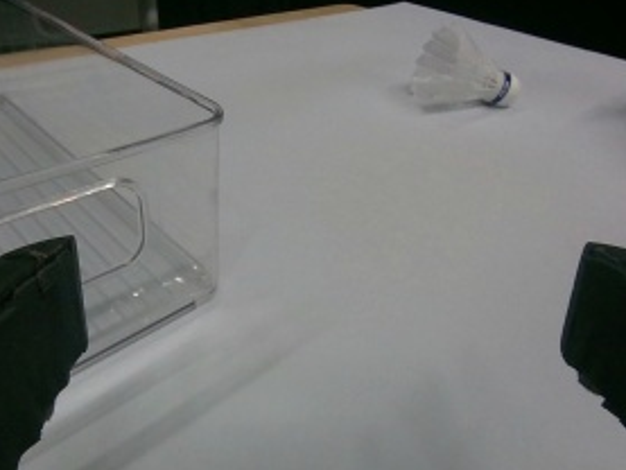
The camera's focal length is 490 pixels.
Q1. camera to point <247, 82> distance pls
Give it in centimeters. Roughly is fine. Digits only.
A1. 39

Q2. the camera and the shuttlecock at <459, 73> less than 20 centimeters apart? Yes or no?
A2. no

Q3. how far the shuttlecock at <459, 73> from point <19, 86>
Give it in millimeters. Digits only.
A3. 303

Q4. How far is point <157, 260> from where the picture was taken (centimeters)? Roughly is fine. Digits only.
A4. 17

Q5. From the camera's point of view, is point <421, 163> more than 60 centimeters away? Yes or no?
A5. no

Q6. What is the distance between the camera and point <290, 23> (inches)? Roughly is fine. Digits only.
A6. 22

